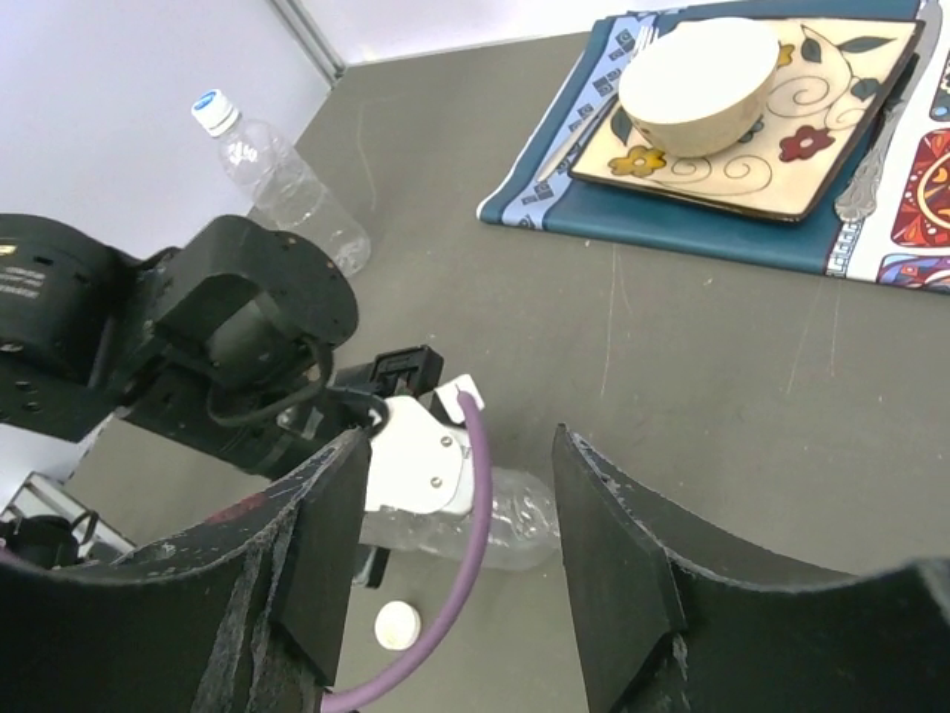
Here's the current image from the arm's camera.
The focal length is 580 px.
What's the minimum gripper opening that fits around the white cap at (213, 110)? 3.2 cm
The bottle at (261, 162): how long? 21.5 cm
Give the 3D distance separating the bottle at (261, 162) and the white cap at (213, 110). 5.6 cm
